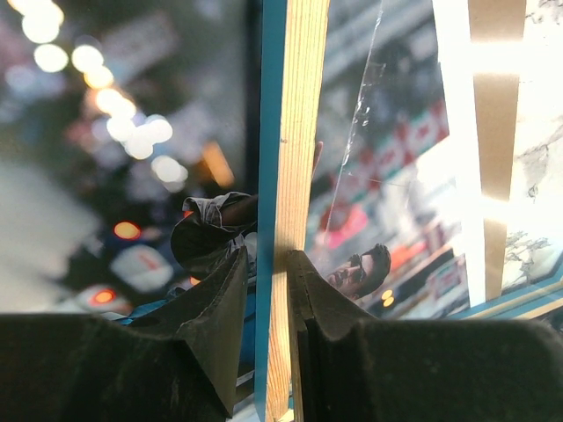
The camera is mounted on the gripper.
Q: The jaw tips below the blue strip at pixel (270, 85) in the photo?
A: yes
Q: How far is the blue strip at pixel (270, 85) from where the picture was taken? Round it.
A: 5 in
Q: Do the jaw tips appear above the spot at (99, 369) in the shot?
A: yes
